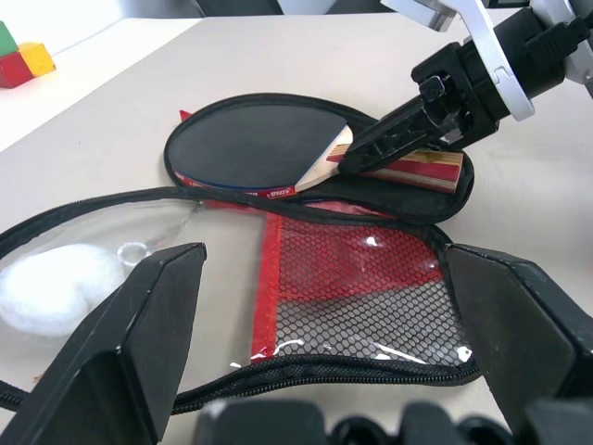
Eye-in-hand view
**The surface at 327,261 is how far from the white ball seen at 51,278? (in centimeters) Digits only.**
15.1

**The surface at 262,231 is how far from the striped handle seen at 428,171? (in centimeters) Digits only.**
12.4

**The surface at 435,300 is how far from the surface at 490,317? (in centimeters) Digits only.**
12.8

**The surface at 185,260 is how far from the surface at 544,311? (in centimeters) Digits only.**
7.6

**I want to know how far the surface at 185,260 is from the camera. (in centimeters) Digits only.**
9.1

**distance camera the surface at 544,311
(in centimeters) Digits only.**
6.4

